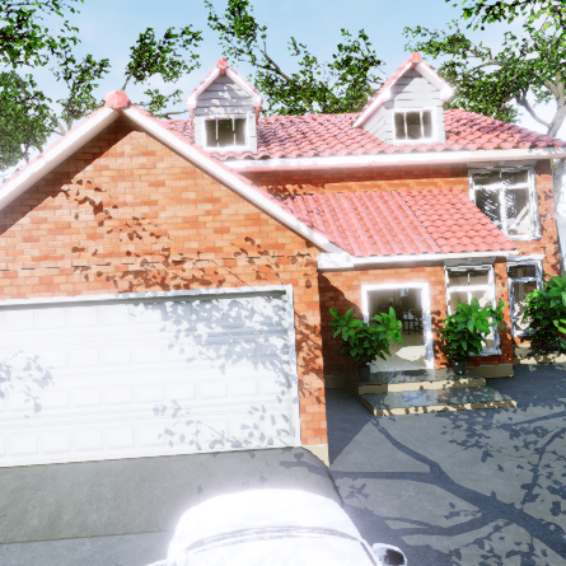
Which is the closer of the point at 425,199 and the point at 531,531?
the point at 531,531

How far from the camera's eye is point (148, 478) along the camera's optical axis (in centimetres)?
594

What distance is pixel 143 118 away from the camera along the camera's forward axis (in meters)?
5.88

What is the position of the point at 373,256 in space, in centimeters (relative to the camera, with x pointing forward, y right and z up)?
(1067, 225, 75)

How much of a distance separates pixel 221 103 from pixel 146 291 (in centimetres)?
821

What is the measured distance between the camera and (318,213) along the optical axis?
467 inches

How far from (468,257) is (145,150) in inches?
344

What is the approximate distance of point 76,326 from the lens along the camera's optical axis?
6259mm

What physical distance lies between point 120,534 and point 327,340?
6654 millimetres

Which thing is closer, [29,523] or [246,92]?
[29,523]

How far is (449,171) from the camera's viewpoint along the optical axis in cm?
1328

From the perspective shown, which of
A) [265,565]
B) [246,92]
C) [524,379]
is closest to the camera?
[265,565]

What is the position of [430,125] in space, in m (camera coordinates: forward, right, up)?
(13.79, 4.88, 5.35)

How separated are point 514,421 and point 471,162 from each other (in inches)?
322

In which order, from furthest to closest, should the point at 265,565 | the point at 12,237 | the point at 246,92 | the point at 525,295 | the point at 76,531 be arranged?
1. the point at 525,295
2. the point at 246,92
3. the point at 12,237
4. the point at 76,531
5. the point at 265,565

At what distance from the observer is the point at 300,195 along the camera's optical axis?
41.3 feet

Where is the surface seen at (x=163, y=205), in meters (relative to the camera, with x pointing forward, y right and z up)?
(6.27, -1.93, 1.26)

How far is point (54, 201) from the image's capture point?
601cm

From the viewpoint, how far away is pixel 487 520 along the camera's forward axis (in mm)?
5479

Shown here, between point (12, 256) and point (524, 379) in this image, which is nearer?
point (12, 256)

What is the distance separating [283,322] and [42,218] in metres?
4.18

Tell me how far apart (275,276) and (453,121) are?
41.9 ft

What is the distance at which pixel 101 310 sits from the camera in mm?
6305
